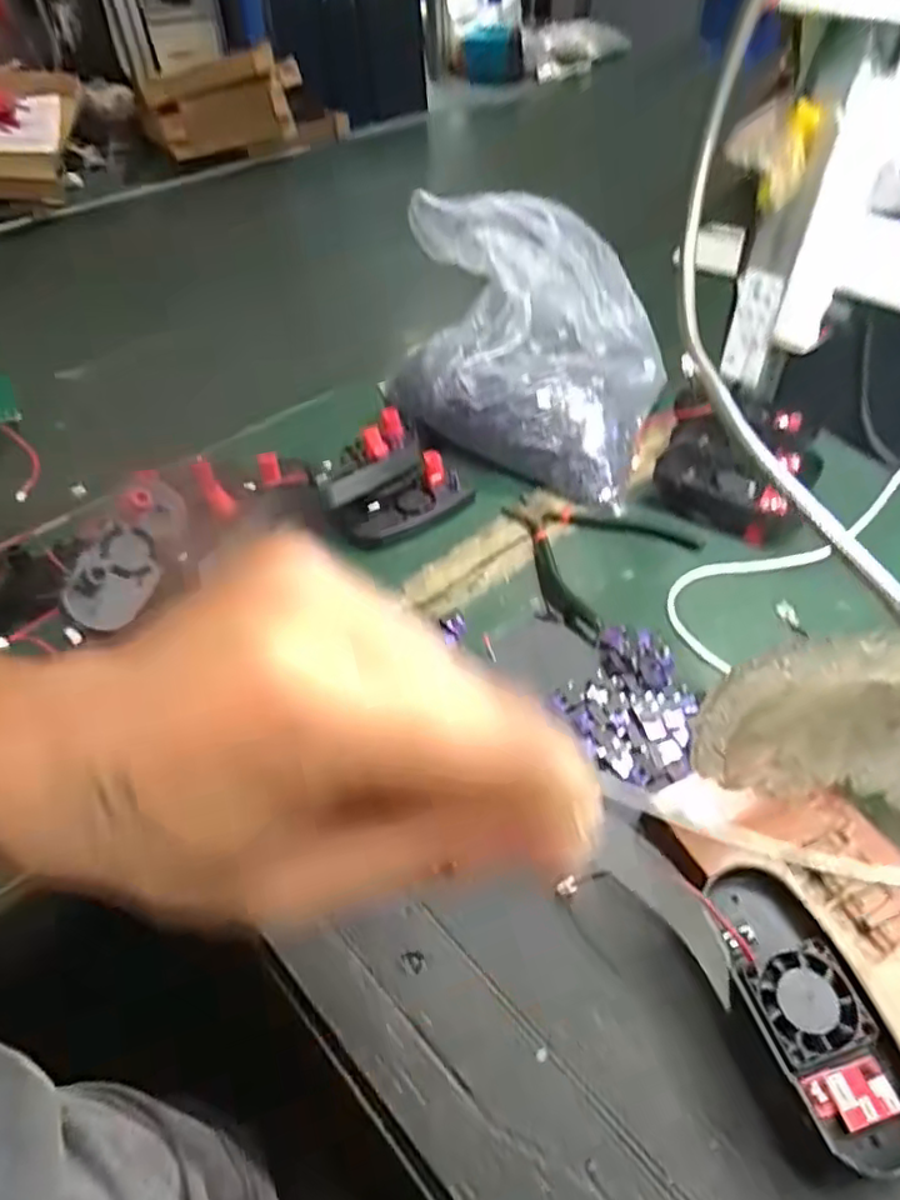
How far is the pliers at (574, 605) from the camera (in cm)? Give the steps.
Edge pixels: (532, 549), (701, 549)
Real size across the view ≈ 12.2 cm
Size in the image = 701 - 532 = 169 px
Focal length ≈ 720 px
Distance from the camera = focal length × real size / size in the image = 720 × 12.2 / 169 = 52.0 cm
